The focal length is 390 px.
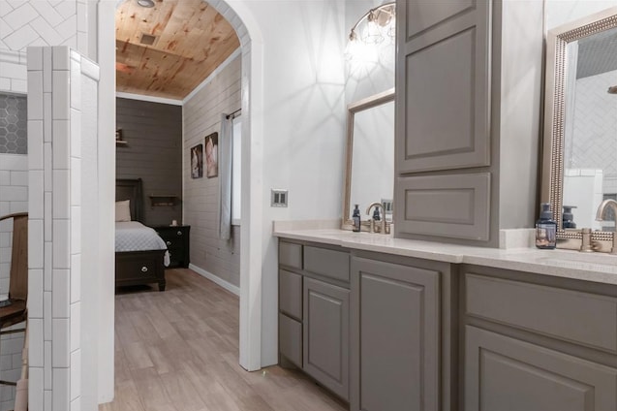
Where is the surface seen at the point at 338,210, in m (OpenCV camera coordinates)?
(0.22, 0.04, 2.87)

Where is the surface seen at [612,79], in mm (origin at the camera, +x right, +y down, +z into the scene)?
(1172, -487, 1496)

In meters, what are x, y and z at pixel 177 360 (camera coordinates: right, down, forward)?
(-0.92, 1.08, 2.72)

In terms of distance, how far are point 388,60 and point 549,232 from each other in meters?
1.44

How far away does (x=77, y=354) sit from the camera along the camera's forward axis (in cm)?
75

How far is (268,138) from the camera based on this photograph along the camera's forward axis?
2.59 m

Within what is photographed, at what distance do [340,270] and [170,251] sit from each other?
4.90 meters

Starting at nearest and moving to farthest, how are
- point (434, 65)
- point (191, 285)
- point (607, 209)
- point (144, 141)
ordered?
point (607, 209) → point (434, 65) → point (191, 285) → point (144, 141)

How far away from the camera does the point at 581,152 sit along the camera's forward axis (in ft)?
5.17

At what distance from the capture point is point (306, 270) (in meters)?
2.31

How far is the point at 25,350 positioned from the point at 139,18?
3731mm

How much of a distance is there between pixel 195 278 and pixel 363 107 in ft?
13.2

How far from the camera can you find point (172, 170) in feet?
22.8

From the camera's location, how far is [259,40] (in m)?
2.55

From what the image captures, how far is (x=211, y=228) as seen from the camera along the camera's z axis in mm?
5697

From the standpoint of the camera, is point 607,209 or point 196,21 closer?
point 607,209

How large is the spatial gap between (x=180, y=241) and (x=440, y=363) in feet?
18.2

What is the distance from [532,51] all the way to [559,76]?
6.0 inches

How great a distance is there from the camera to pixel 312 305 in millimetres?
2246

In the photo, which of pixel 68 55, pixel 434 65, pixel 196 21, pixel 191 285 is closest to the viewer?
pixel 68 55

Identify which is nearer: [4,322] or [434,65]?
[4,322]

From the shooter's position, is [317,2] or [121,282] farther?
[121,282]

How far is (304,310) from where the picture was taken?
7.63 ft
